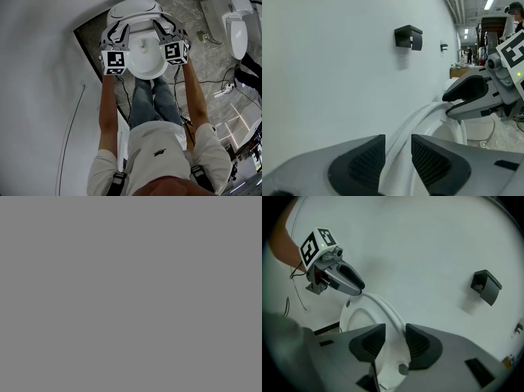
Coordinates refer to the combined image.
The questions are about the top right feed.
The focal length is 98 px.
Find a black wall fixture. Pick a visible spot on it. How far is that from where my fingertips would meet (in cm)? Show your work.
Where the fingertips would meet: pixel (403, 132), depth ≈ 11.0 cm
Black wall fixture: pixel (408, 37), depth ≈ 50.4 cm
Forward = object depth - fingertip depth = 50.4 - 11.0 = 39.4 cm
Right of the fingertips ≈ 5.7 cm
Down from the fingertips ≈ -33.2 cm
Distance = √(forward² + right² + down²) = √(39.4² + 5.7² + (-33.2)²) = 51.8 cm
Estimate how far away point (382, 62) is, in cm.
47.2
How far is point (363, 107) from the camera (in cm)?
40.3
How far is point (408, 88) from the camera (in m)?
0.679
